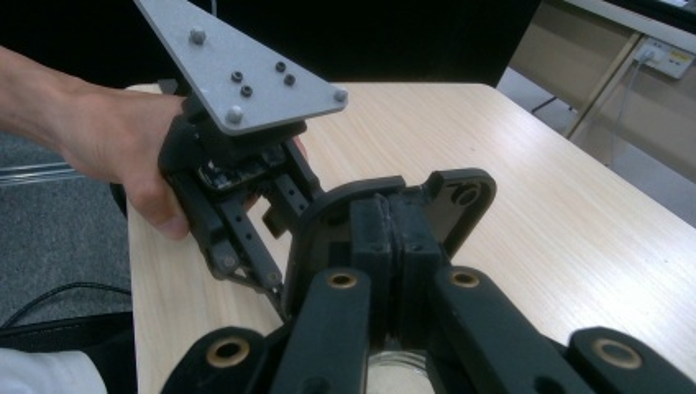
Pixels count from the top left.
Q: Find the depth of the spot at (555, 296).
a. 308 millimetres b. 218 millimetres c. 434 millimetres d. 612 millimetres
A: a
Q: closest to cam between the spot at (99, 294) and the spot at (261, 115)?
a. the spot at (99, 294) b. the spot at (261, 115)
A: b
Q: whats closer to the camera the spot at (240, 36) or the spot at (63, 251)
a. the spot at (240, 36) b. the spot at (63, 251)
A: a
Q: What's the camera's distance to the spot at (107, 168)?
a. 119 millimetres b. 186 millimetres
A: b
Q: Checking: how far is the spot at (427, 33) from my camera right now?
a. 450 millimetres b. 294 millimetres c. 688 millimetres d. 1052 millimetres
A: d
Q: What is the Euclidean distance between the spot at (261, 115) and the spot at (63, 251)?
a. 1103 millimetres b. 689 millimetres
A: a
Q: For the log: distance between the spot at (240, 36) and the spot at (107, 168)?
a. 101 millimetres b. 371 millimetres c. 194 millimetres
A: a
Q: What's the as-the-crow-flies distance from the spot at (555, 296) to the spot at (99, 294)?
a. 1009 millimetres b. 2928 millimetres c. 592 millimetres d. 1719 millimetres
A: a
